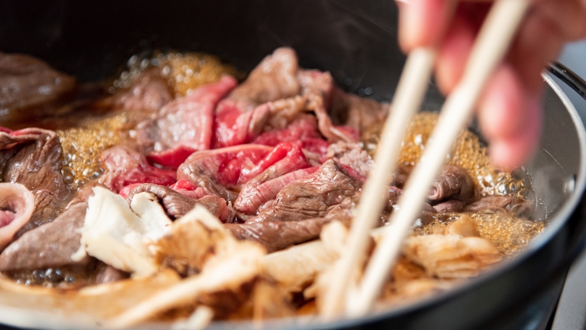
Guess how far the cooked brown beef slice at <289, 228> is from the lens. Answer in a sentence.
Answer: The estimated depth of the cooked brown beef slice at <289, 228> from the camera is 0.30 m.
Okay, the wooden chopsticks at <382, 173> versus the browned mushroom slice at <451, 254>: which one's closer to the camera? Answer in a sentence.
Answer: Of the wooden chopsticks at <382, 173> and the browned mushroom slice at <451, 254>, the lower depth value goes to the wooden chopsticks.
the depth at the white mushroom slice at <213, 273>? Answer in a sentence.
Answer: The camera is separated from the white mushroom slice at <213, 273> by 0.23 m.
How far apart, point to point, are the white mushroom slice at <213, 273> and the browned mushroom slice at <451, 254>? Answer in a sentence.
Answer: Measured point to point, the white mushroom slice at <213, 273> and the browned mushroom slice at <451, 254> are 0.10 m apart.
